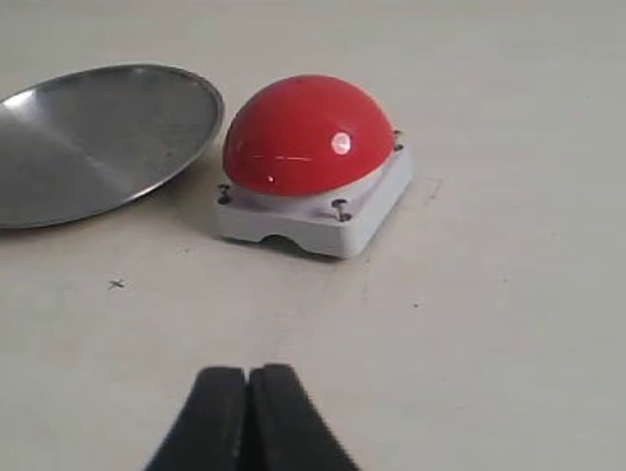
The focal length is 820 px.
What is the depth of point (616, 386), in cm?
33.3
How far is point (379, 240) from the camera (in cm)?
43.6
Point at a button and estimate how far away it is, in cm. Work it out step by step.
Pixel: (307, 138)
Opposite edges: (224, 147), (408, 181)
Size in the image = √((408 - 224)² + (181 - 147)²) = 187 px
Actual size ≈ 10.3 cm
Depth = focal length · actual size / size in the image = 820 · 10.3 / 187 = 45.2 cm
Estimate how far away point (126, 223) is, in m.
0.49
